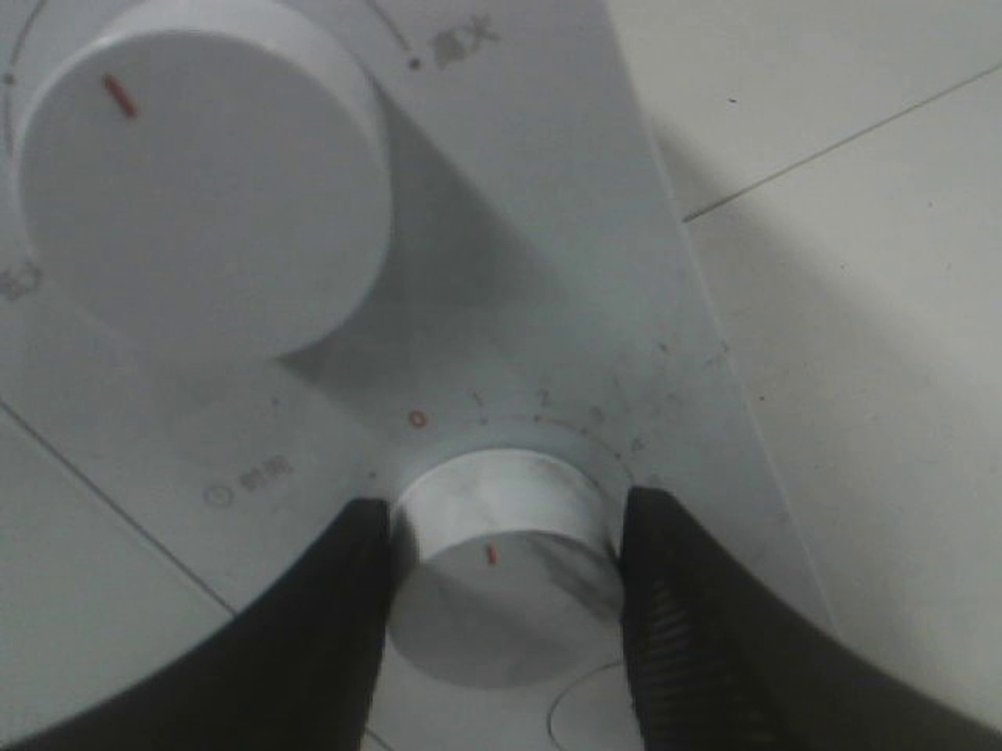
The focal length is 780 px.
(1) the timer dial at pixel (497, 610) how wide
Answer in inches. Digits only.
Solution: 1.2
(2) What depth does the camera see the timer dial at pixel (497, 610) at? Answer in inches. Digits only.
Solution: 4.4
